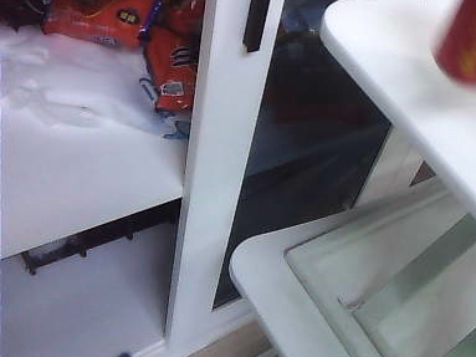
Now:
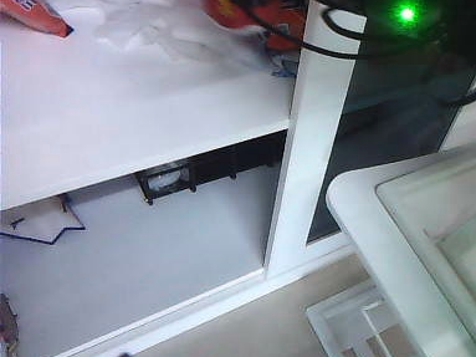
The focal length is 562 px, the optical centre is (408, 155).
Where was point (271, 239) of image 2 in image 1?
[171, 310]
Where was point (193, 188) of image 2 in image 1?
[83, 253]
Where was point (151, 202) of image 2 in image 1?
[33, 272]
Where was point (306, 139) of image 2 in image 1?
[204, 208]
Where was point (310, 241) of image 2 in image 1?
[216, 307]
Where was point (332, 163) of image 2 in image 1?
[236, 228]
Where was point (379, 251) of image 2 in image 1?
[288, 327]
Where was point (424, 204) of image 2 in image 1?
[338, 268]
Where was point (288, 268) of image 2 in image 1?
[194, 336]
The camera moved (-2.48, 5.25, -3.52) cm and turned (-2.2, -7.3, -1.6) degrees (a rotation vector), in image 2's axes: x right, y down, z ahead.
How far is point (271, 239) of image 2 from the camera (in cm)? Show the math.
In image 1: (171, 310)
Lens distortion: small
Corrected for the turn = (171, 310) rotated by (2.2, 7.3, 1.6) degrees = (250, 275)
Shift in y = 275 - 239 = 36 px
Pixels from centre = 275 - 155 = 120 px
Depth = (focal length × move down - pixels from centre × move ahead) / shift = (562 × 5.25 - 120 × (-3.52)) / 36 = (2950.5 - (-422.4)) / 36 = 3372.9 / 36 = 93.7 cm
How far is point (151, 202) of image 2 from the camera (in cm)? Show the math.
In image 1: (33, 272)
Lens distortion: small
Corrected for the turn = (33, 272) rotated by (2.2, 7.3, 1.6) degrees = (128, 233)
Shift in y = 233 - 202 = 31 px
Pixels from centre = 233 - 155 = 78 px
Depth = (focal length × move down - pixels from centre × move ahead) / shift = (562 × 5.25 - 78 × (-3.52)) / 31 = (2950.5 - (-274.56)) / 31 = 3225.06 / 31 = 104.0 cm
